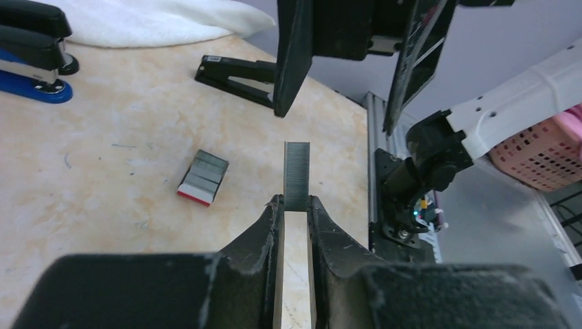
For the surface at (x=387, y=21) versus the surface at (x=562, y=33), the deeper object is the surface at (x=562, y=33).
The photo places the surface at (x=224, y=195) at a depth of 0.351 m.
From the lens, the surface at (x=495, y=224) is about 0.612 m away.
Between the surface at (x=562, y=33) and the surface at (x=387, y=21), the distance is 0.619 m.
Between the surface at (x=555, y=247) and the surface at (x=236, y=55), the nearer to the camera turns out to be the surface at (x=236, y=55).
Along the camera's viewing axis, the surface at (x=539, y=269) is 0.585 m out.
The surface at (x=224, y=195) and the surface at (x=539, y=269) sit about 0.641 m from each other.
